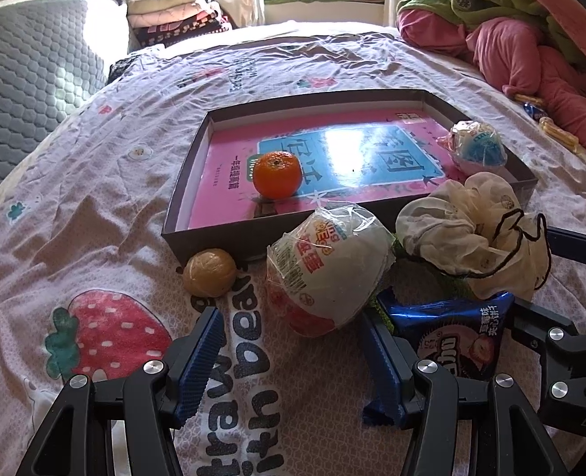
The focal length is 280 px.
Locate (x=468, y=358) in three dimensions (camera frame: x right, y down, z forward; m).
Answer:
(0.076, 0.052, 0.093)

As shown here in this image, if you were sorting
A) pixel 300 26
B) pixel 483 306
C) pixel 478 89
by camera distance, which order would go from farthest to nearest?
pixel 300 26 > pixel 478 89 > pixel 483 306

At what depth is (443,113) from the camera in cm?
29.1

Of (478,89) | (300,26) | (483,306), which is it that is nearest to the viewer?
(483,306)

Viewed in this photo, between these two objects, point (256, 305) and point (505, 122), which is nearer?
point (256, 305)

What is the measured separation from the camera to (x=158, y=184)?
10.07 inches

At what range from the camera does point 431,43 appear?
67.8 cm

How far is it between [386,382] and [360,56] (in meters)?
0.694

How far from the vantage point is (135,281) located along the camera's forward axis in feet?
0.566

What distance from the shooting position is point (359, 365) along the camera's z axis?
0.132 m

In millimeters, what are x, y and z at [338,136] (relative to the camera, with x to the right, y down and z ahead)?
(49, -110, 282)

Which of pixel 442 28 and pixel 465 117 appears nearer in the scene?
pixel 465 117

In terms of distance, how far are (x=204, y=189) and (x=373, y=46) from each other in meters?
0.734

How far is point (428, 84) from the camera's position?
1.402 feet

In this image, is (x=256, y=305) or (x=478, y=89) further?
(x=478, y=89)

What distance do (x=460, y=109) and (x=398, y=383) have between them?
42.1 centimetres

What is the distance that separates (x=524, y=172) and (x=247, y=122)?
0.317 meters

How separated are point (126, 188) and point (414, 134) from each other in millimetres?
327

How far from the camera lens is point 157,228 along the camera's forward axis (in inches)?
8.43

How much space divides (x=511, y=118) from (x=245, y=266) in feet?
1.576

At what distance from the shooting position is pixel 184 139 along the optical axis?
0.321 meters

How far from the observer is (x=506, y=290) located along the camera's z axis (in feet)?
0.324

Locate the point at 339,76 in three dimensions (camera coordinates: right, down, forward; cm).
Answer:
(8.8, -30.8, 45.6)
